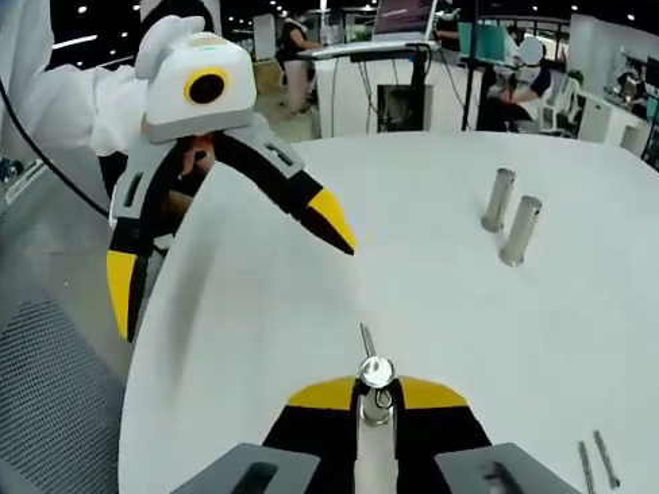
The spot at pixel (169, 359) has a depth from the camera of 187 millimeters.
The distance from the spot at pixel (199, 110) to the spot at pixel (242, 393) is 182 millimeters.
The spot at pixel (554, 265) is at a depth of 214 millimeters.
